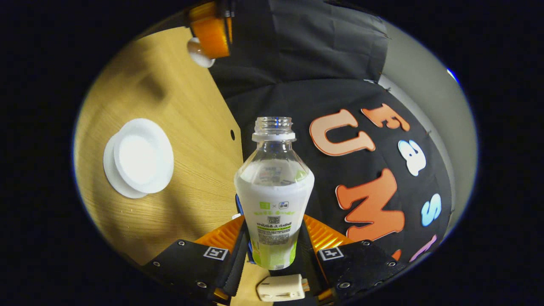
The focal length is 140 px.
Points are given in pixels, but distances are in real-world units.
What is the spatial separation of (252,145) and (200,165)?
1.225 ft

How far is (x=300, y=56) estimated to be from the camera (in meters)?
0.591

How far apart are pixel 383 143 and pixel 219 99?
0.817 meters

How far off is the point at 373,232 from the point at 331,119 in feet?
2.006

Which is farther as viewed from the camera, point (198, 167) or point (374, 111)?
point (374, 111)

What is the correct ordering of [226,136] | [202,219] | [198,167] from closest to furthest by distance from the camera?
[202,219], [198,167], [226,136]

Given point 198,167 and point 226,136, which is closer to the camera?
point 198,167

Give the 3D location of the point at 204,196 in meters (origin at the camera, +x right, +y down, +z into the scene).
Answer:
(-0.159, 0.105, 0.278)

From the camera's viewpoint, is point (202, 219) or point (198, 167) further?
point (198, 167)

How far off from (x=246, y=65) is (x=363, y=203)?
95.7 cm

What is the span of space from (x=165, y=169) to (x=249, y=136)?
1.891ft

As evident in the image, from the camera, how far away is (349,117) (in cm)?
60.9

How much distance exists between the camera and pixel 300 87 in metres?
0.702

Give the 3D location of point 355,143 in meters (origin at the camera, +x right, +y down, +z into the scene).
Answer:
(0.372, -0.070, 0.536)

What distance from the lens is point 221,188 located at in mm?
372

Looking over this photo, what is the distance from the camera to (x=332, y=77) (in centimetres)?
74.2

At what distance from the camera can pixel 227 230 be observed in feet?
0.331

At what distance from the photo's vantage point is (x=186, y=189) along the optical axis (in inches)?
8.94

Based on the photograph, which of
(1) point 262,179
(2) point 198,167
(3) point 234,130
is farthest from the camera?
(3) point 234,130

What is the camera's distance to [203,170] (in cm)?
31.2

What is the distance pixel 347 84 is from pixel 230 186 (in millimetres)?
994

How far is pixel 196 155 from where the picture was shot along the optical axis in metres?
0.301

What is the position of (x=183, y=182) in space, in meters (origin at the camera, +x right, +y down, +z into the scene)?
(-0.178, 0.058, 0.225)
